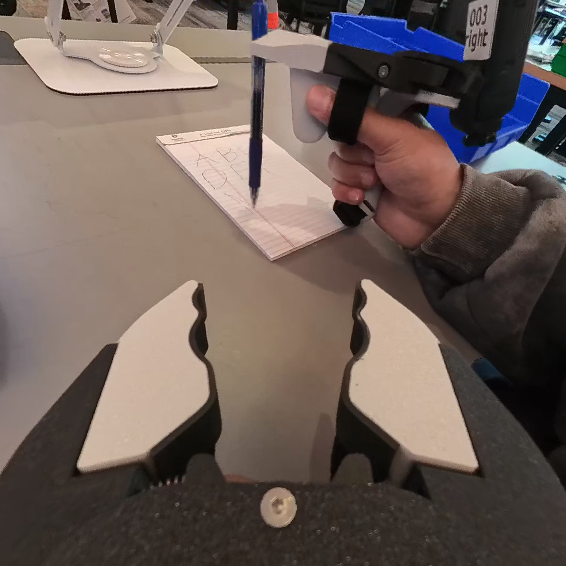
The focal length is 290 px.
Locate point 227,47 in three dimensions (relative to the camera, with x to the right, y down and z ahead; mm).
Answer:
(-108, -447, 600)

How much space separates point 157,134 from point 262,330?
0.27 meters

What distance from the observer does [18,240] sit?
0.21 meters

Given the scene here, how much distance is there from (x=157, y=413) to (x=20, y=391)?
0.14 metres

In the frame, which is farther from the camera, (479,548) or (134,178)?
(134,178)

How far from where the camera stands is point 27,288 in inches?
7.43

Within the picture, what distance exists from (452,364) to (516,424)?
0.02m

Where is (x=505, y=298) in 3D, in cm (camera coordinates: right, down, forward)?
(16.2, 1.2, 21.3)

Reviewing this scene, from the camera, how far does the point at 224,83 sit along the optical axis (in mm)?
480

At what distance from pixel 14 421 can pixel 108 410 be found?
0.12 meters

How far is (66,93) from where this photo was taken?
1.173ft

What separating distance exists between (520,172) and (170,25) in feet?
1.61

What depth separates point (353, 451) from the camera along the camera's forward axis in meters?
0.07

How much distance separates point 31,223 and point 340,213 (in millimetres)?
247

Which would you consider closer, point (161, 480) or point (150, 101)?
point (161, 480)

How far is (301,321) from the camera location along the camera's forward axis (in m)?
0.21

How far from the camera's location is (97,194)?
0.26 m

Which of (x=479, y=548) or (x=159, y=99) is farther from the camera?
(x=159, y=99)

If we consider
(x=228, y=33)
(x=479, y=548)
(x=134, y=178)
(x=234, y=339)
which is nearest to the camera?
(x=479, y=548)

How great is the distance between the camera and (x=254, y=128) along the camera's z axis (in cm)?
23.9

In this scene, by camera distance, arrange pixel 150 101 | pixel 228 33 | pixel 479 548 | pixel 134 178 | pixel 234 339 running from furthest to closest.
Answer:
1. pixel 228 33
2. pixel 150 101
3. pixel 134 178
4. pixel 234 339
5. pixel 479 548

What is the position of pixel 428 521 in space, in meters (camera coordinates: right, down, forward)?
(0.023, 0.039, 0.045)

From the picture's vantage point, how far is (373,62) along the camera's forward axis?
0.18 meters
